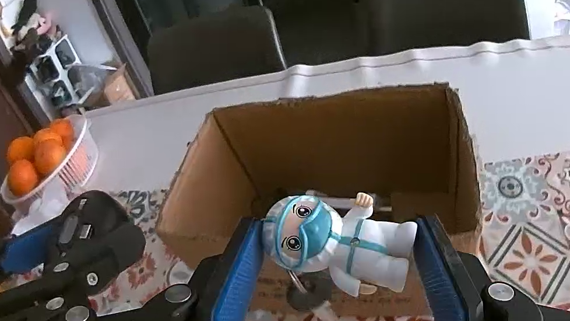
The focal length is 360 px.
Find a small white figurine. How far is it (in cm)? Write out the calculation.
Location: (307, 236)
Opposite edges: (270, 209), (408, 264)
Span in the image = √((408 - 270)² + (264 - 209)²) = 149 px
Actual span ≈ 4.8 cm
Distance = focal length × actual span / span in the image = 360 × 4.8 / 149 = 11.6 cm
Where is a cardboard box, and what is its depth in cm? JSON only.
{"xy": [401, 143], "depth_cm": 34.2}
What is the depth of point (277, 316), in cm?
32.4
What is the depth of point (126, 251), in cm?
13.1
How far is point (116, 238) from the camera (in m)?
0.128
